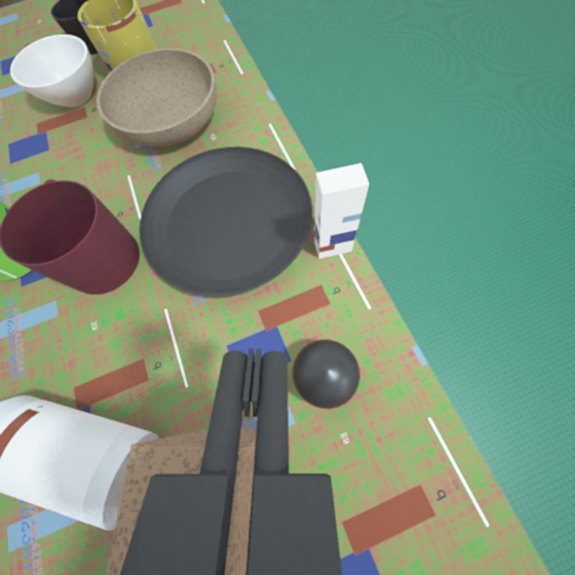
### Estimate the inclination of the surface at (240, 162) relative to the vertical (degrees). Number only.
60

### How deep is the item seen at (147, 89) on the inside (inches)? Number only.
1.7

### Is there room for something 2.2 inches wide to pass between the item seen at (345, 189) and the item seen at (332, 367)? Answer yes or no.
yes

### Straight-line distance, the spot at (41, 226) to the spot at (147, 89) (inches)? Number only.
9.7

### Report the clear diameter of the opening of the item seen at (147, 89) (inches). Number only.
5.5

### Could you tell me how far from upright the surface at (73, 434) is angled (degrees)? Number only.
49

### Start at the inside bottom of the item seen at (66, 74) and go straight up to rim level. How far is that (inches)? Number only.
1.9

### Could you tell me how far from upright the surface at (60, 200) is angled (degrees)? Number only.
1

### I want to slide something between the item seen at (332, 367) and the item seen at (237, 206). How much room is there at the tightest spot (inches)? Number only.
2.9

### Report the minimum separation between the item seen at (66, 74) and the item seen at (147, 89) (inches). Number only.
1.5

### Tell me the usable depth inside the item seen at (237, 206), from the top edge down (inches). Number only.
0.6

